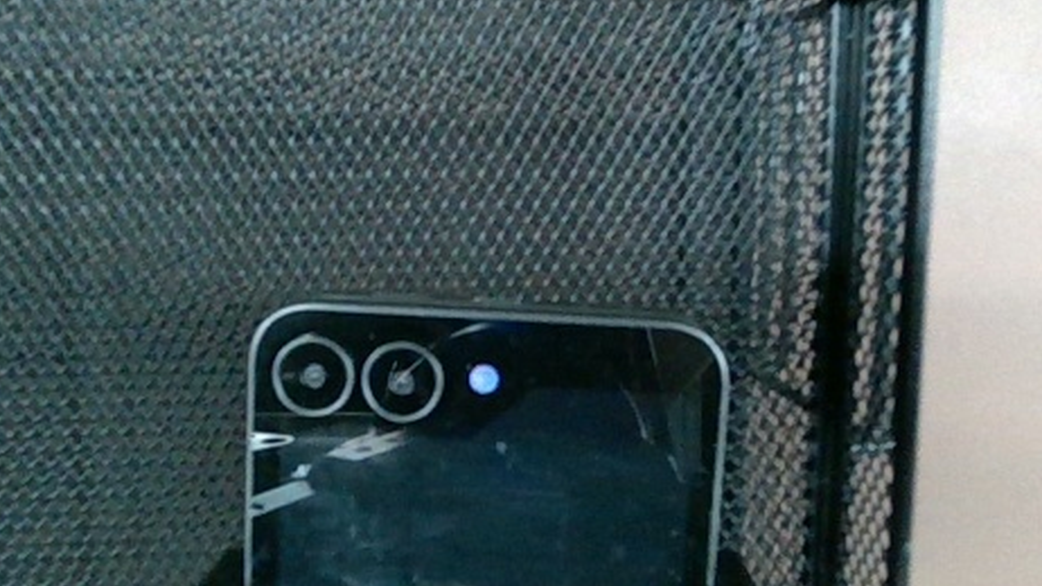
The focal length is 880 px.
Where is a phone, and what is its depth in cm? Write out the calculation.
Pixel: (488, 483)
Edge pixels: (246, 551), (712, 560)
Apparent span = √((712 − 246)² + (560 − 551)²) = 466 px
True span ≈ 7.2 cm
Depth = focal length × true span / apparent span = 880 × 7.2 / 466 = 13.6 cm
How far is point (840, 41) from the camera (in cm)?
15.7
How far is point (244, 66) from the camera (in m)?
0.270
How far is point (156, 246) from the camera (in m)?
0.272
